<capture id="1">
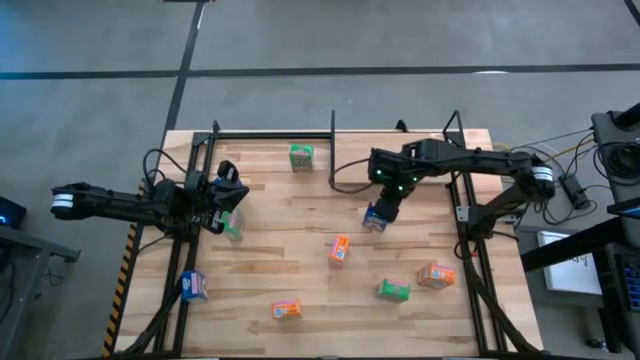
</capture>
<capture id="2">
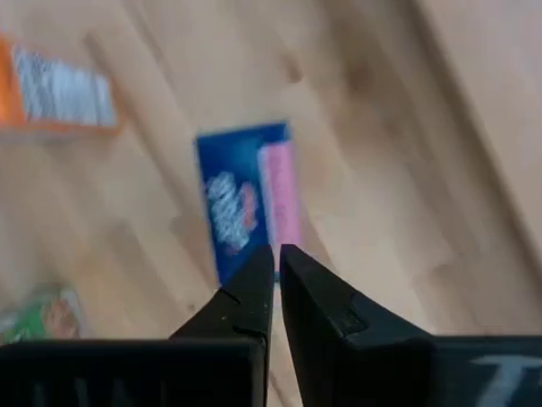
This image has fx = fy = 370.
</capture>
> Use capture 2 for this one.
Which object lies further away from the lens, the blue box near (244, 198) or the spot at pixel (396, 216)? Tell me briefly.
The more distant is the spot at pixel (396, 216).
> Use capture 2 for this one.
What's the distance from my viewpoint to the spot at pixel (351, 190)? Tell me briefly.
The camera is 28.1 cm from the spot at pixel (351, 190).
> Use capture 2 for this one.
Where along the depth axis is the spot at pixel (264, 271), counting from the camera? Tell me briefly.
It's roughly 8.6 cm from the lens.
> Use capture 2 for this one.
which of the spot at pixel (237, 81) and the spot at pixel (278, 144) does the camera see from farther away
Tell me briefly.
The spot at pixel (237, 81).
